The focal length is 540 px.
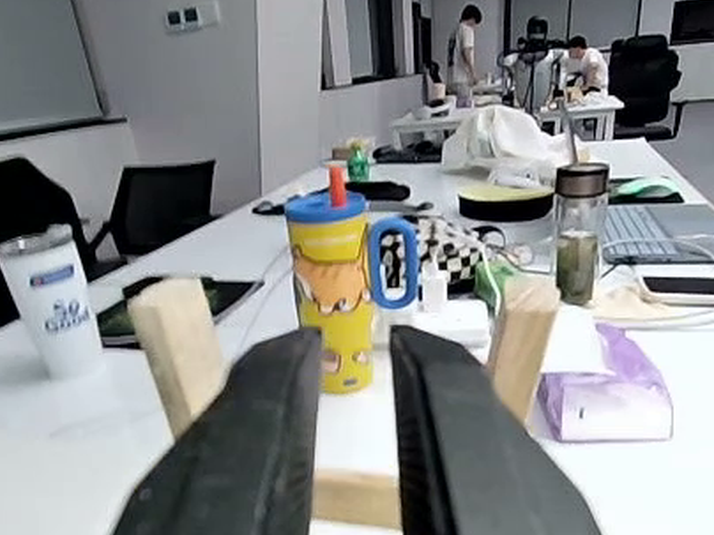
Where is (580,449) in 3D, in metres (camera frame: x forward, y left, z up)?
(0.460, -0.195, -0.159)

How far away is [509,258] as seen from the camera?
0.892 m

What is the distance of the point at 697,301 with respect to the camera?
698 mm

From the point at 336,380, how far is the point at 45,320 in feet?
1.201

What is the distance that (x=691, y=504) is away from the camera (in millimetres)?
389

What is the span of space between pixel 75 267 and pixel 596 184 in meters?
0.641

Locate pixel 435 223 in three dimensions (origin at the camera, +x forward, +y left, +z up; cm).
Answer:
(80.5, -11.6, 6.4)

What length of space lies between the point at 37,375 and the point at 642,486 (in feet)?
2.279

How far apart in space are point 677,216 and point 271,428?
116.0cm

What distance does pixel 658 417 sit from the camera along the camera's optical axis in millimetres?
454

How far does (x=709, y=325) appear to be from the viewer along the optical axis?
0.645 meters

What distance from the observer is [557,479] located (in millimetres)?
61

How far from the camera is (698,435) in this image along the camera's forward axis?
0.464m

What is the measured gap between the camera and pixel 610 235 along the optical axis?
956 millimetres

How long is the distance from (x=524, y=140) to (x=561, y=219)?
2.908 ft

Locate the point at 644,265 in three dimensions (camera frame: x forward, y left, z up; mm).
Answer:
(828, -432, 0)

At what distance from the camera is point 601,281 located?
76.9 cm
